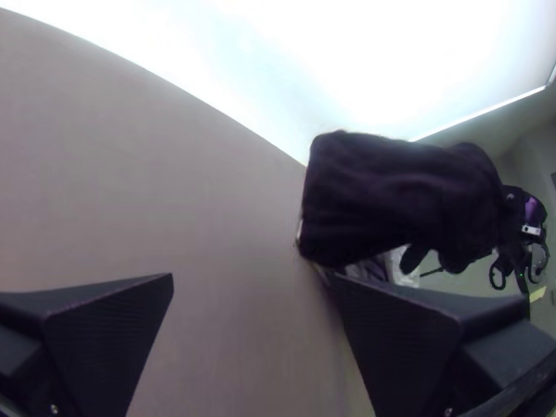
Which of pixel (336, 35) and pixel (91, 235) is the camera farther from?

pixel (336, 35)

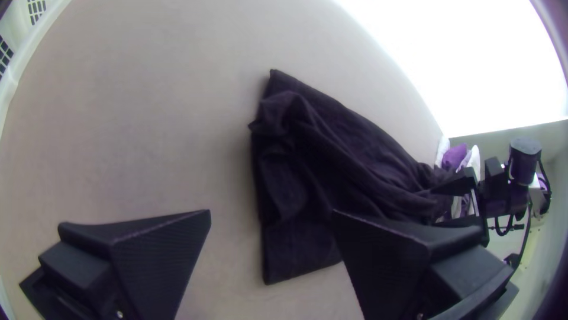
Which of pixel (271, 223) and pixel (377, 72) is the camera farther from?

pixel (377, 72)

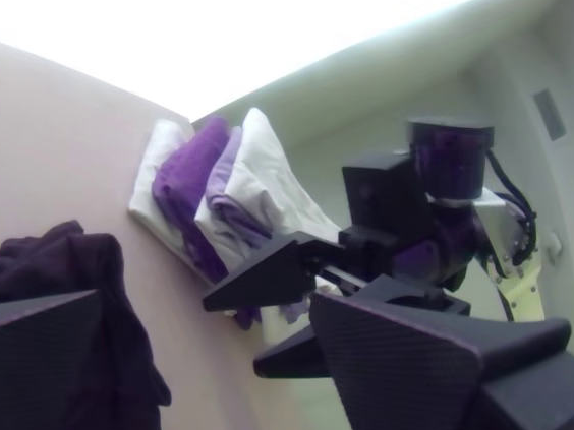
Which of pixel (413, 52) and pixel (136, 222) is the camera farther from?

pixel (413, 52)

